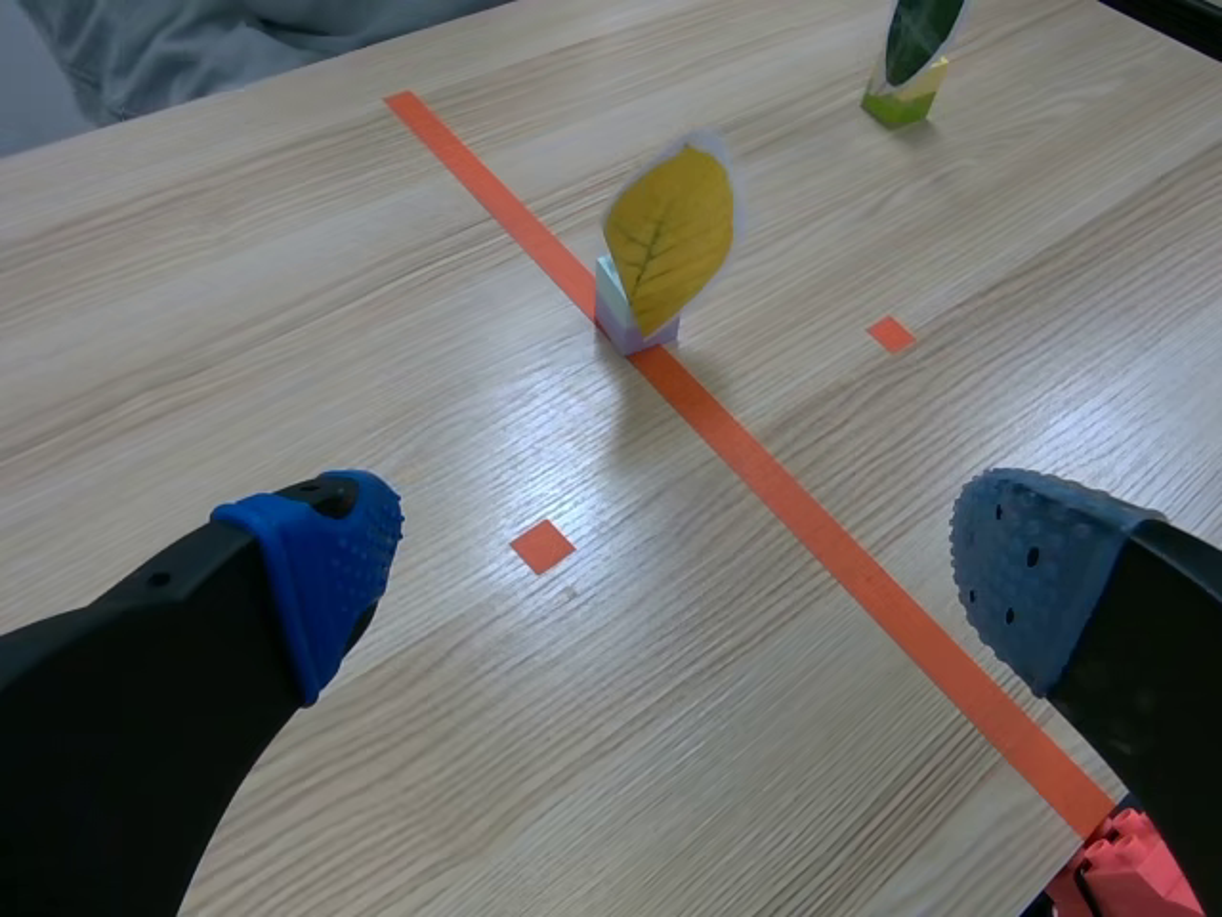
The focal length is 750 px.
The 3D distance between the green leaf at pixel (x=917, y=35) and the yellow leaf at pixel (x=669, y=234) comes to 27cm.
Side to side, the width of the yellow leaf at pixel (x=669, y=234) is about 6cm.
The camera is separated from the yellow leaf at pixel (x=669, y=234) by 31cm.
